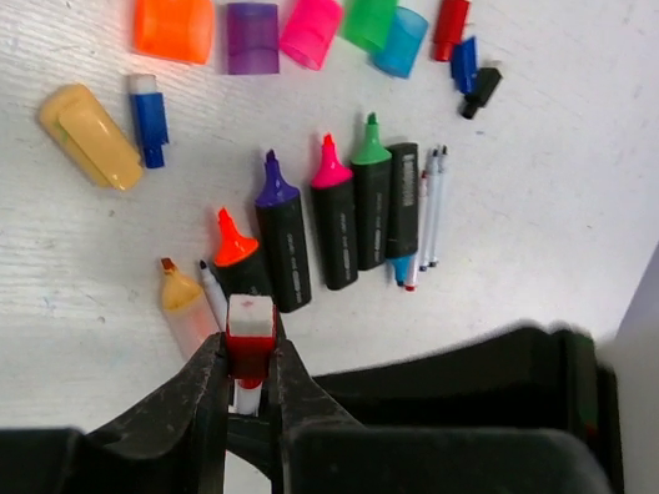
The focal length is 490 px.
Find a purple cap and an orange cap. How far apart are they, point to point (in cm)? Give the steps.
Purple cap: pixel (252, 28), depth ≈ 22.4 cm
Orange cap: pixel (172, 28), depth ≈ 20.6 cm
Offset in the image plane ≈ 3.5 cm
Depth offset = 22.4 - 20.6 = 1.8 cm
Straight-line distance = √(offset in the image plane² + depth offset²) = √(3.5² + 1.8²) = 3.9 cm
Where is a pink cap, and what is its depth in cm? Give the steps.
Position in the image: (317, 15)
Edge pixels: (290, 18), (332, 37)
Apparent size = √((332 - 290)² + (37 - 18)²) = 46 px
Real size ≈ 2.3 cm
Depth = focal length · real size / apparent size = 490 · 2.3 / 46 = 24.5 cm
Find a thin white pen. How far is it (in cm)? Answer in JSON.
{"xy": [214, 292], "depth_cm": 27.5}
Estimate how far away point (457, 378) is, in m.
0.148
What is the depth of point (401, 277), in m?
0.348
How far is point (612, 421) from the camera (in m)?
0.130
